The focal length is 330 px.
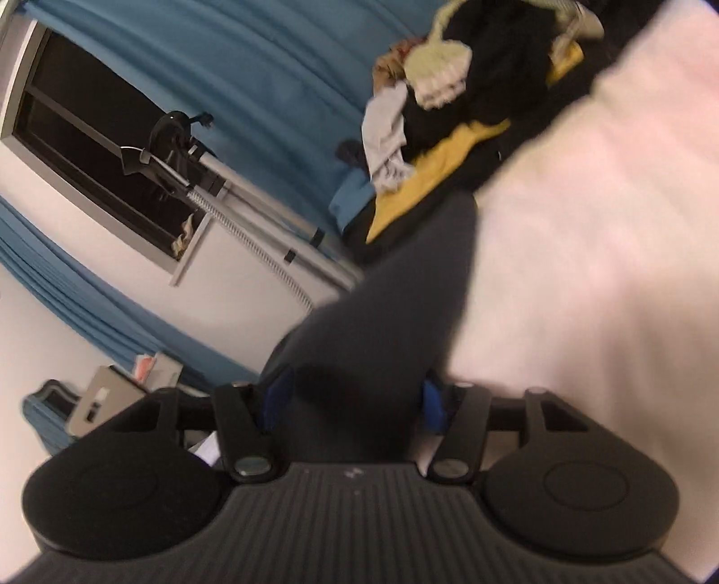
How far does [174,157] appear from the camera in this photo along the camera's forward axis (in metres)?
0.798

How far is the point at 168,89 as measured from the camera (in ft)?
2.780

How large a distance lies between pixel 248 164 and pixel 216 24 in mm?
544

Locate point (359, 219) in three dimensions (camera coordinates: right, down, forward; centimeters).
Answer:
(1.2, -18.9, 86.9)

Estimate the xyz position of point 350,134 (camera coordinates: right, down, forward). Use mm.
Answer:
(-17, -541, 1080)

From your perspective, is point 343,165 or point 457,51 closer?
point 457,51

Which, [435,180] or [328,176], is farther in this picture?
[328,176]

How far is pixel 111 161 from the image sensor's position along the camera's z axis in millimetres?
1172

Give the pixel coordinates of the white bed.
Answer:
[584,270]

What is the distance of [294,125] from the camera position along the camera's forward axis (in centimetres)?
103.5

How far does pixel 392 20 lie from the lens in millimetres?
842

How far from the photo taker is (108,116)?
1.040 m

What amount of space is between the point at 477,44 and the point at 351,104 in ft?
1.878

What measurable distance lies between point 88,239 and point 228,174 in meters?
1.096

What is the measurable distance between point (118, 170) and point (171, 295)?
67.5cm

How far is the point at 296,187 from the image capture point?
109.7 centimetres

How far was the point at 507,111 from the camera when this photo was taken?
53.4 cm
